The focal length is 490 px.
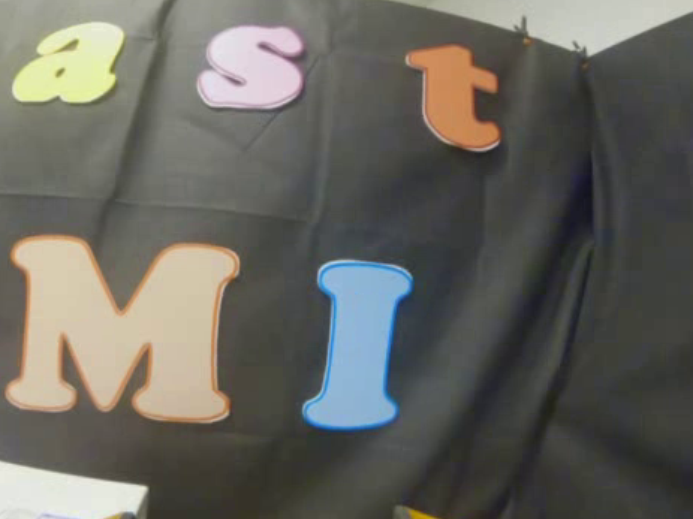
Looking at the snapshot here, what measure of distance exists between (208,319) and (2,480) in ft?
1.376

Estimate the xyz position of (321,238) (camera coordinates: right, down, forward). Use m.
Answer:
(-0.041, -0.040, 0.798)

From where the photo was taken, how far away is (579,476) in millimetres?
720

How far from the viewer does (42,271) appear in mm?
669

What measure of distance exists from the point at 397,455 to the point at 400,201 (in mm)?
499

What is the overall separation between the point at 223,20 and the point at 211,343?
2.407ft

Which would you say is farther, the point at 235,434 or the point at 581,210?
the point at 581,210

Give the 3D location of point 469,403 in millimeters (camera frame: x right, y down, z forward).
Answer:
(224, 277, 793)

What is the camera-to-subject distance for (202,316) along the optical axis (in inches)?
28.31

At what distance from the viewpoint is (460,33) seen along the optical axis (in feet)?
3.147

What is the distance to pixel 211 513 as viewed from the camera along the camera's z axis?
0.662m

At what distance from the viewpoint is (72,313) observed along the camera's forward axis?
26.25 inches

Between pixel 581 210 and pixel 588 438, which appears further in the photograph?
pixel 581 210

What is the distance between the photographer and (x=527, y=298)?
836 mm

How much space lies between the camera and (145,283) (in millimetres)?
709

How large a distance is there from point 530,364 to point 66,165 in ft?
3.063

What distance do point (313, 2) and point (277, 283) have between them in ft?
2.317

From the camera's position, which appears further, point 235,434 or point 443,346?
point 443,346

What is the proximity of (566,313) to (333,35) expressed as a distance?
2.512 ft

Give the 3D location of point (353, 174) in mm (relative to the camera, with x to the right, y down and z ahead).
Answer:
(16, -169, 829)

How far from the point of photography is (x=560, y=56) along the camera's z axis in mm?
977
